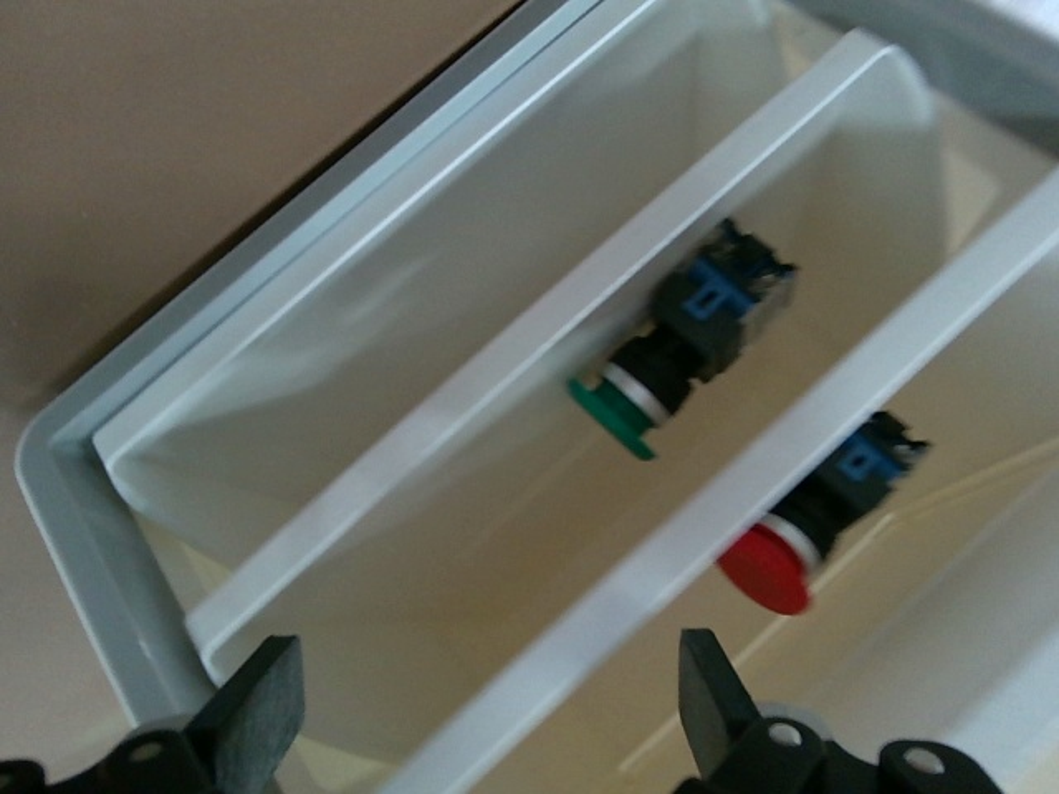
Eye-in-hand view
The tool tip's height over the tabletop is 14.2 cm.
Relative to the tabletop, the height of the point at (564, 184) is 3.5 cm.
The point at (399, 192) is 2.3 cm above the tabletop.
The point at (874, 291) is 12.5 cm above the tabletop.
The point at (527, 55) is 1.7 cm above the tabletop.
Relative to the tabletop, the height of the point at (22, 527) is 0.0 cm.
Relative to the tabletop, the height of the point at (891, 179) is 11.0 cm.
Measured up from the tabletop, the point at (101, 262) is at 0.0 cm.
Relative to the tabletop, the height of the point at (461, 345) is 4.1 cm.
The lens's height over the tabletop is 16.5 cm.
